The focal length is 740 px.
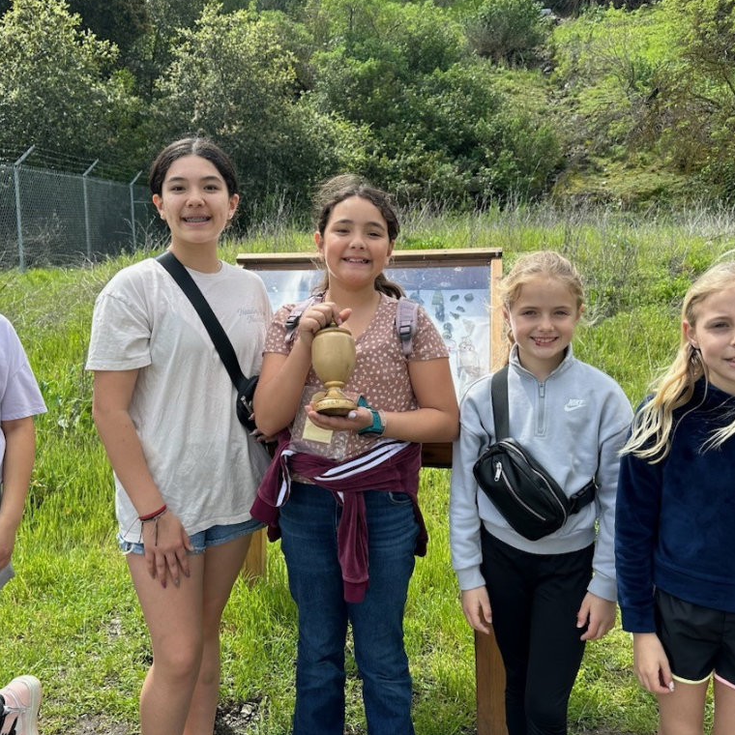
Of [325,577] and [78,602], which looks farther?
[78,602]

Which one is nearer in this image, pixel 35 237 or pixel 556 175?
pixel 35 237

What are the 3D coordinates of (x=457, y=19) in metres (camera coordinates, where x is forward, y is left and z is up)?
(31.78, -3.74, 14.47)

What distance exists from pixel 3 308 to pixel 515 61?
26434 millimetres

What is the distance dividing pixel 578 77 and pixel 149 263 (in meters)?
26.8

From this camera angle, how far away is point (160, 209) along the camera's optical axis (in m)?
2.47

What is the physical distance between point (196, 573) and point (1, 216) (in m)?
14.9

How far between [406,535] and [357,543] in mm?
188

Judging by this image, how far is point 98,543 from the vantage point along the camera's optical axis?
4.51 meters

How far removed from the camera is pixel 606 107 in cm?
2255

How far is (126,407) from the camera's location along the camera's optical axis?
7.32 feet

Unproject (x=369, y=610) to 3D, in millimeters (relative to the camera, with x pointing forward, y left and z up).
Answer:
(2331, -7, -776)

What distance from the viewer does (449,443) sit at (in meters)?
2.66

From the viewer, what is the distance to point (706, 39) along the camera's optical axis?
18.4 m

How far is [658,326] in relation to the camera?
8467 mm

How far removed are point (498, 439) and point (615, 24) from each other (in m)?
30.8

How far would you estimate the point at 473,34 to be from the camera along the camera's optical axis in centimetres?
3006

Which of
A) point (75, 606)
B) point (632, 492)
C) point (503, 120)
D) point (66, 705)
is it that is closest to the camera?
point (632, 492)

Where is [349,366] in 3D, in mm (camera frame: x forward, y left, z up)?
(2084, 51, 3)

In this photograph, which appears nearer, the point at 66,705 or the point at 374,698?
the point at 374,698

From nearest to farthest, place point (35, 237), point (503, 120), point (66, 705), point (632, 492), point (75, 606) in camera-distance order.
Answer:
point (632, 492) < point (66, 705) < point (75, 606) < point (35, 237) < point (503, 120)

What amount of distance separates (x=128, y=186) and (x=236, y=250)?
9.28m

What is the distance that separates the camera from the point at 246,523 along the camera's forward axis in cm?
241
